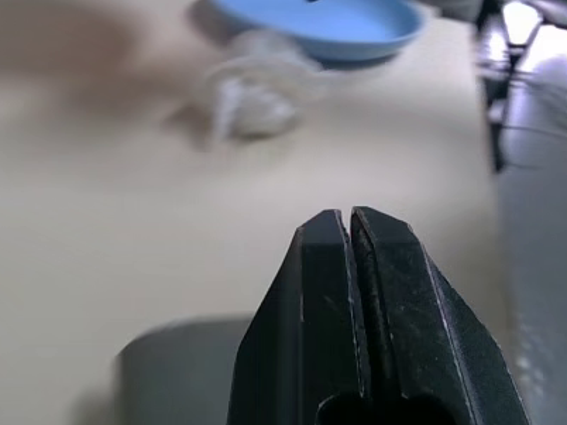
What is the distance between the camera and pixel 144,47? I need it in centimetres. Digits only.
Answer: 40.7
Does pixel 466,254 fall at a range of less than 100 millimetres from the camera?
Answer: No.
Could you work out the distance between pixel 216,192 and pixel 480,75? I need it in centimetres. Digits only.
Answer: 29.4
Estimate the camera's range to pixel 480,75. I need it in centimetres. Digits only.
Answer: 47.0
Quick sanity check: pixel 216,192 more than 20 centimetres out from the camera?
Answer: Yes.
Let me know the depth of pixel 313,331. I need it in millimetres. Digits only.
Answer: 64
